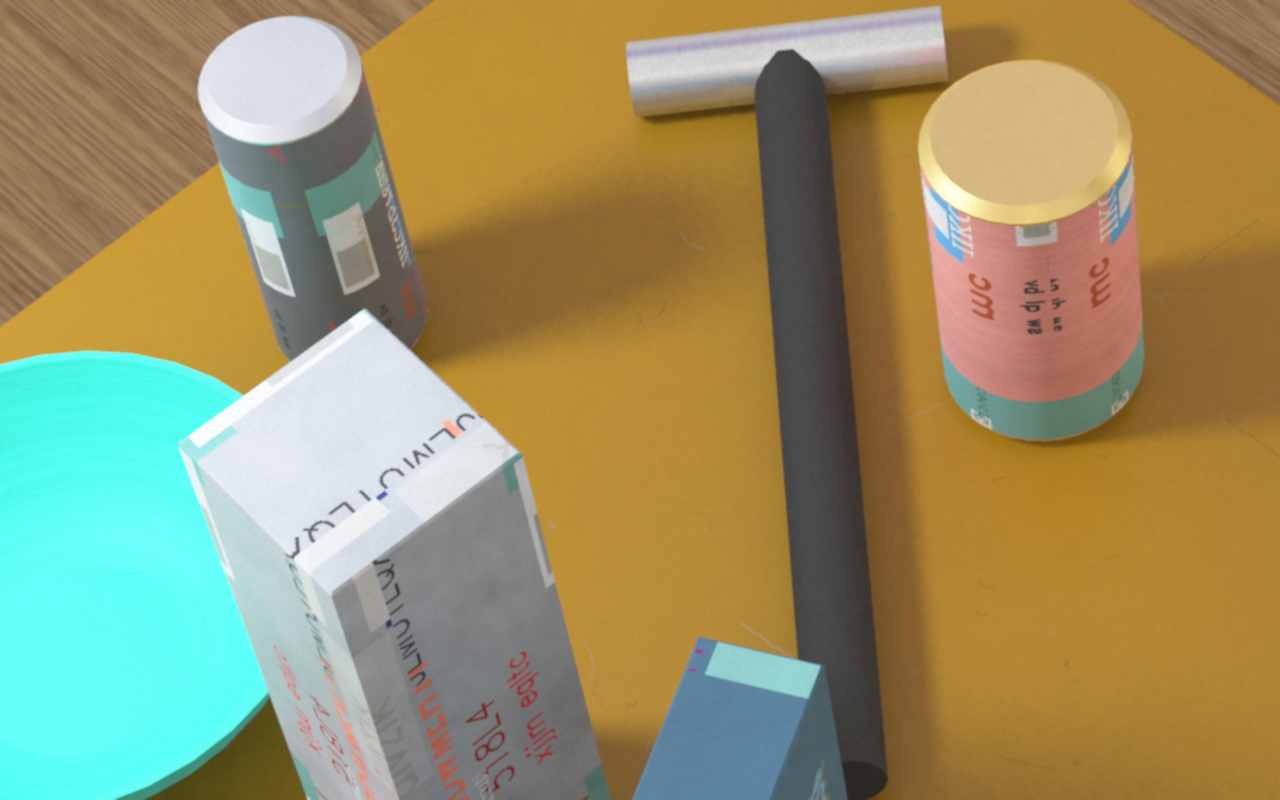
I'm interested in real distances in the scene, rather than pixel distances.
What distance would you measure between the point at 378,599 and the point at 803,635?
0.23 metres

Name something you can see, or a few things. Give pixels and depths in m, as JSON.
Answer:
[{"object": "hammer", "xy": [809, 309], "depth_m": 1.418}]

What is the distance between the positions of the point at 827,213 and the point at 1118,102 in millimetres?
146

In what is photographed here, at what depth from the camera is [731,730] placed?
3.775 feet

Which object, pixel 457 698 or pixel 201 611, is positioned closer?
pixel 457 698

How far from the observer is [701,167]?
1.49m

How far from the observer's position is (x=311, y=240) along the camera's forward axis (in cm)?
139.2

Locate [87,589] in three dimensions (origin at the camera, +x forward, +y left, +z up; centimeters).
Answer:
(141.5, 18.2, -6.2)

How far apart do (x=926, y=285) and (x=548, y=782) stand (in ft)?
0.87

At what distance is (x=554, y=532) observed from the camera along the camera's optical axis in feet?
4.62

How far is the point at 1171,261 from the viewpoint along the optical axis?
4.735 ft

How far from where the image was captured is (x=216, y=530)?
1.20m

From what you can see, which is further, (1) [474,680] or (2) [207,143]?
(2) [207,143]

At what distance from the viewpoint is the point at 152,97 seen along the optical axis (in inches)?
111.06

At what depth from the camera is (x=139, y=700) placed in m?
1.39

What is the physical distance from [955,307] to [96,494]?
29.4cm

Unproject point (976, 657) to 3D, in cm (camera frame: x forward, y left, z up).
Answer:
(136.0, -10.7, -8.2)
